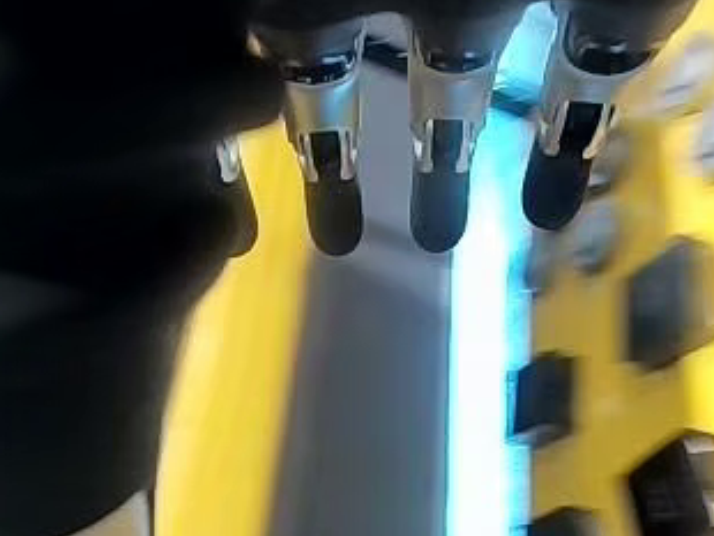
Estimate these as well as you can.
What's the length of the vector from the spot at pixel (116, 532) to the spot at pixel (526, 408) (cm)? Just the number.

79.5

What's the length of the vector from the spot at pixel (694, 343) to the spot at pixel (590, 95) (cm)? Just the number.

57.1

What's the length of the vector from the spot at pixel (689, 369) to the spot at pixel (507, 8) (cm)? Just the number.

65.0

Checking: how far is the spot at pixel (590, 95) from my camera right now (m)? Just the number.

0.136

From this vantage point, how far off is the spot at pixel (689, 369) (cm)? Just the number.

63.8

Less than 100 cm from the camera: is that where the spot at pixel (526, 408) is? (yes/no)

yes

